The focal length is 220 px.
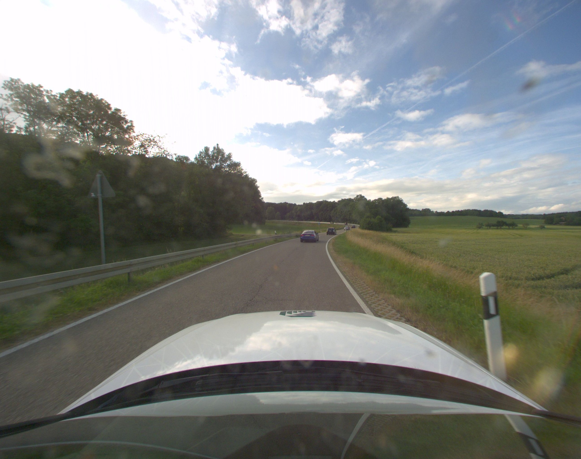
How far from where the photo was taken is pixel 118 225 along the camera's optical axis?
109 feet

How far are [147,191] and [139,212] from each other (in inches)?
150

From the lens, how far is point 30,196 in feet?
82.7

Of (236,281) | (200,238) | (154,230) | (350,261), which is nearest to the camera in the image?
(236,281)

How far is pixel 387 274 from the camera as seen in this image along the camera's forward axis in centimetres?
680

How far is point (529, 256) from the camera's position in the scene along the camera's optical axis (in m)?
23.1

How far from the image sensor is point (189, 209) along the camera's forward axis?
41.8 metres

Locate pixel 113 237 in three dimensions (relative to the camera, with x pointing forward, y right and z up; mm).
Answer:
(32623, -27162, -1402)

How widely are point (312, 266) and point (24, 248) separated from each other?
37.4 metres

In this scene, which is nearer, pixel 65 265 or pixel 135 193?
pixel 65 265

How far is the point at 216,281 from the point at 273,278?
1.67 metres

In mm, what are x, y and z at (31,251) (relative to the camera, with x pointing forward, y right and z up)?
(26810, -32405, -2787)

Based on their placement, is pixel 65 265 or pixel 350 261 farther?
pixel 65 265

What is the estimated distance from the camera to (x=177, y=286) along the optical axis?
5758 mm

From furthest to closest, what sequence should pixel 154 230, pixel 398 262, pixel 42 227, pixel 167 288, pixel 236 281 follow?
pixel 154 230 → pixel 42 227 → pixel 398 262 → pixel 236 281 → pixel 167 288

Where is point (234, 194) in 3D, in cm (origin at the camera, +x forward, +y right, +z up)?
(4457, -1239, 678)

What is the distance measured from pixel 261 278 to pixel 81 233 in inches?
1486

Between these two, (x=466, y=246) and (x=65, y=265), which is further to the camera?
(x=466, y=246)

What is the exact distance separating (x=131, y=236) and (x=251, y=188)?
76.9ft

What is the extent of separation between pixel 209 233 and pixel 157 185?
13486mm

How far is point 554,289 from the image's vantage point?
12.7 m

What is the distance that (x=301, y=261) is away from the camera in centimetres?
1010

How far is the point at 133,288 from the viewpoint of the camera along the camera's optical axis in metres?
5.38
